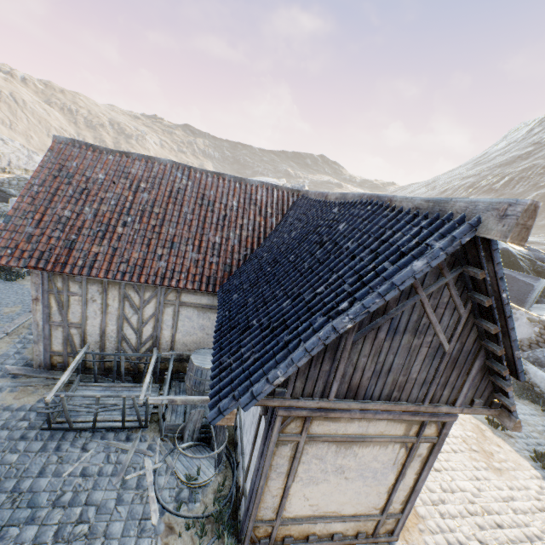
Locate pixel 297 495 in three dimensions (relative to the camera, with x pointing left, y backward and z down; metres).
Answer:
(-0.41, -4.40, 3.59)

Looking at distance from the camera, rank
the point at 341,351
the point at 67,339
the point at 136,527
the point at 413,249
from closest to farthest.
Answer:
the point at 413,249
the point at 341,351
the point at 136,527
the point at 67,339

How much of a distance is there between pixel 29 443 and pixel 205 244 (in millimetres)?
5702

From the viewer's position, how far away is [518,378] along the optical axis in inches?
152

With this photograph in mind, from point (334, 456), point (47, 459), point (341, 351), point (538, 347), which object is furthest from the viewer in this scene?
point (538, 347)

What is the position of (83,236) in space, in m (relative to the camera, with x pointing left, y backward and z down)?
(4.86, -7.02, -0.93)

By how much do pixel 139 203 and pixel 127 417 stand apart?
5.61m

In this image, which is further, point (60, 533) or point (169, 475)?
point (169, 475)

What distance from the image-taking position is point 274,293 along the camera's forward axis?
4.86m

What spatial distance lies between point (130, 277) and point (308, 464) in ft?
18.6

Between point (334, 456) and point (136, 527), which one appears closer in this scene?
point (334, 456)

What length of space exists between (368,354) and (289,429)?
1.57 metres

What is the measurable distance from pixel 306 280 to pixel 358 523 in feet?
14.8

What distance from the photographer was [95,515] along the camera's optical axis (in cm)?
462

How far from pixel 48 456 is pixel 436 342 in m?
7.38

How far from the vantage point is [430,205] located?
11.8ft

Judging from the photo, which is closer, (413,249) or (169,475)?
(413,249)

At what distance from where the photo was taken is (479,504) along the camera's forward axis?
20.5ft

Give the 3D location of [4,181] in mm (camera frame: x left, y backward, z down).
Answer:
(20393, -20750, -6906)

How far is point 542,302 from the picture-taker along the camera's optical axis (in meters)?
18.2

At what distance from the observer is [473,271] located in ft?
11.1

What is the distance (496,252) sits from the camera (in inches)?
122

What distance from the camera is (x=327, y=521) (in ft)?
15.3
